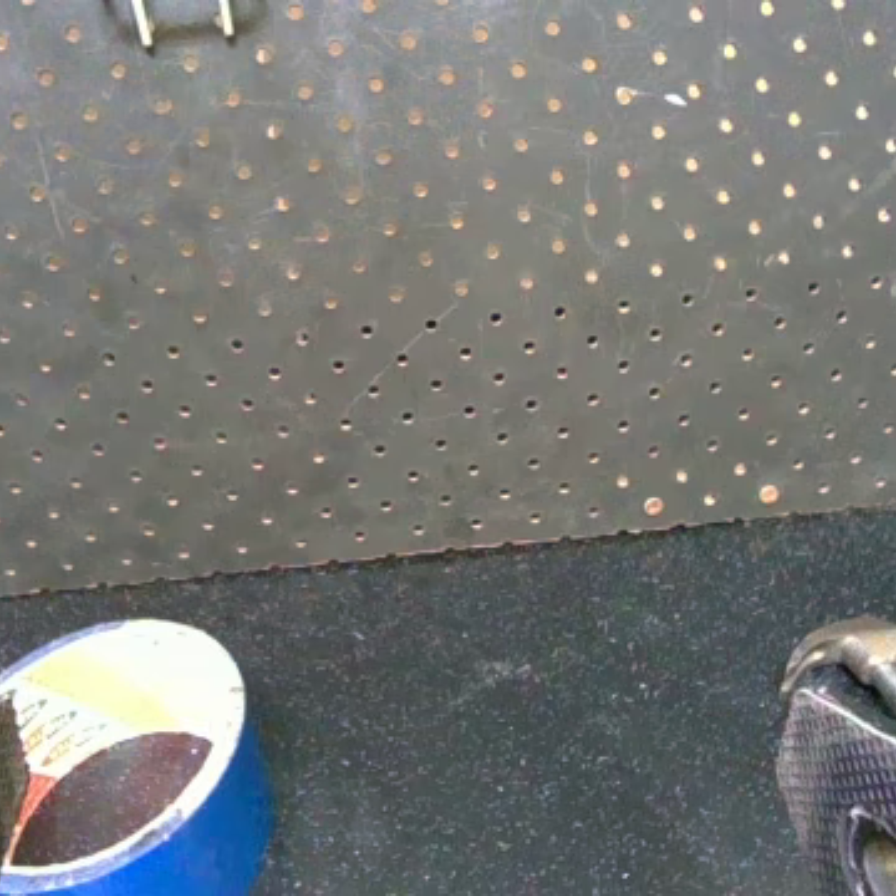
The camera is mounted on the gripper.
Compared with the jaws, the blue tape roll is off to the left.
Along where the gripper points, the separation between its tips and the blue tape roll is 2.3 inches.
In the wrist camera image, the vertical offset of the blue tape roll from the gripper's pointing line is 4.5 inches down.
